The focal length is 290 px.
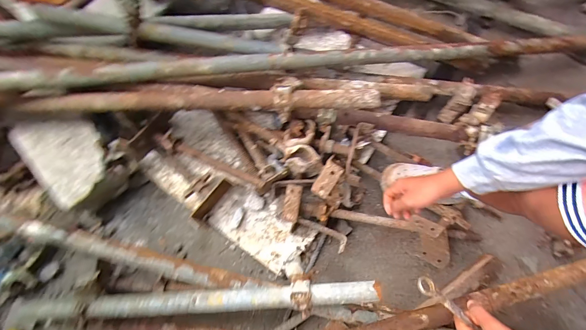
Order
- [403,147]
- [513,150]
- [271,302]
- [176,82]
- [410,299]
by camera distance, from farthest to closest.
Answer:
[403,147]
[410,299]
[176,82]
[271,302]
[513,150]

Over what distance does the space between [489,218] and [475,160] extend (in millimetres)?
635

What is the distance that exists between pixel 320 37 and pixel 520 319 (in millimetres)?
1128

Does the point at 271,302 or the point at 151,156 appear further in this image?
the point at 151,156

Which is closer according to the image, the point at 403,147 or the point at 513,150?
the point at 513,150

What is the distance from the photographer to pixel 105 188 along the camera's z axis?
2.679 feet

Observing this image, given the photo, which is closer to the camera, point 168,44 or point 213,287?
point 213,287

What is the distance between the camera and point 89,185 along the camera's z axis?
80.3 centimetres

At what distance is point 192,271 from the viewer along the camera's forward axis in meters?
0.77

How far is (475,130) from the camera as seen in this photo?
0.83m

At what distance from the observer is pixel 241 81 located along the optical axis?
0.87m

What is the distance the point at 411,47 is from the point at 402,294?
759mm

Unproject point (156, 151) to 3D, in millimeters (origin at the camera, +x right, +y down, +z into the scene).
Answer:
(-443, -44, 940)

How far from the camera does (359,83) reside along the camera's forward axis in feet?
2.93

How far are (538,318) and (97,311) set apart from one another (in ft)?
4.15

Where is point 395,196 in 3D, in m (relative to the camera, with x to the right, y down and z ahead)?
(0.208, 0.064, 0.588)

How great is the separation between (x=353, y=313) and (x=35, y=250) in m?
0.95

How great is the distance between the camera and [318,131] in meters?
0.83

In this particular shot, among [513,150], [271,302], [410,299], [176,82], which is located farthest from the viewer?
[410,299]

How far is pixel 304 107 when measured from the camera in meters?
0.76

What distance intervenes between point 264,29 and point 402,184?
72.7 centimetres

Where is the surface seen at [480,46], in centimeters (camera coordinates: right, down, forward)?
(59.8, -37.7, 92.5)

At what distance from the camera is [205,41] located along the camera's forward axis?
84.7 centimetres
